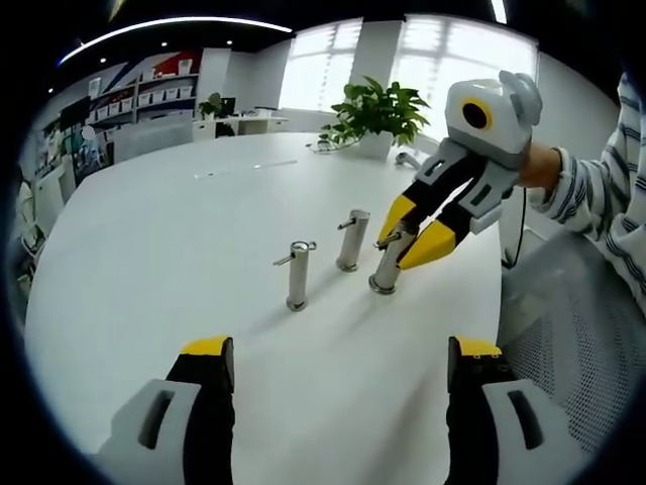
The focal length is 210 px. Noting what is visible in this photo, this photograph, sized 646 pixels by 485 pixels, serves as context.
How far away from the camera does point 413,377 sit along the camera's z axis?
14.1 cm

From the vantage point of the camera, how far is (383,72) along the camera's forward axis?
2004 millimetres

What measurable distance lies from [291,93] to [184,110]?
7.985 ft

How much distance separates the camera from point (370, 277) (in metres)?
0.221

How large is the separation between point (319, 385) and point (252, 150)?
0.730m

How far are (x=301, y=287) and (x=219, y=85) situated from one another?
536.2cm

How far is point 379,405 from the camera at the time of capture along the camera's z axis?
0.120 meters

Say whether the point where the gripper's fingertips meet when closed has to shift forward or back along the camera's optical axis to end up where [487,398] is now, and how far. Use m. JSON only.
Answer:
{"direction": "back", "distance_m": 0.066}

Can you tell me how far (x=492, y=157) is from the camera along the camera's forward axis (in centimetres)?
13.4

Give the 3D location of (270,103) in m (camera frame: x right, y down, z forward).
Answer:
(-1.310, -2.837, 3.378)

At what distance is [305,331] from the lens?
164 millimetres

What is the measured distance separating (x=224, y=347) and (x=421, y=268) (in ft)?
0.800

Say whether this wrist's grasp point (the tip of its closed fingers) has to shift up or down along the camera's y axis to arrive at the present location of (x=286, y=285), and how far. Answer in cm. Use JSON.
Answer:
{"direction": "up", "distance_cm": 2.2}

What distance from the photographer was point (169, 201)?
0.288 meters

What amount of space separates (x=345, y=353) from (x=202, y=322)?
12.1 centimetres

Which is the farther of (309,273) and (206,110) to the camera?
(206,110)

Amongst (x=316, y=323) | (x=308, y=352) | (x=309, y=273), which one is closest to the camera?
(x=308, y=352)

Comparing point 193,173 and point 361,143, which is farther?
point 361,143

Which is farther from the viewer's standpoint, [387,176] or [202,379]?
[387,176]

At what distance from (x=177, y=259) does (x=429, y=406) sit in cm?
28.5

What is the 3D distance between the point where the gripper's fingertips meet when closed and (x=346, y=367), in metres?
0.043

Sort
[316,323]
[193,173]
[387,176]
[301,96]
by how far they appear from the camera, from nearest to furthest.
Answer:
[316,323] < [193,173] < [387,176] < [301,96]

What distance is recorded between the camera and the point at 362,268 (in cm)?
24.4

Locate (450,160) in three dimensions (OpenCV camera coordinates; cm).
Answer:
(10.3, -7.9, 16.3)

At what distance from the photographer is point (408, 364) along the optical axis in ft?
0.497

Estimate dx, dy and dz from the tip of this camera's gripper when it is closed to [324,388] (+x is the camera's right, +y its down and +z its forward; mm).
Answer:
(-12, 40, 11)

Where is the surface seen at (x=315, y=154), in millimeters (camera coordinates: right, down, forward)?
(-74, -330, 703)
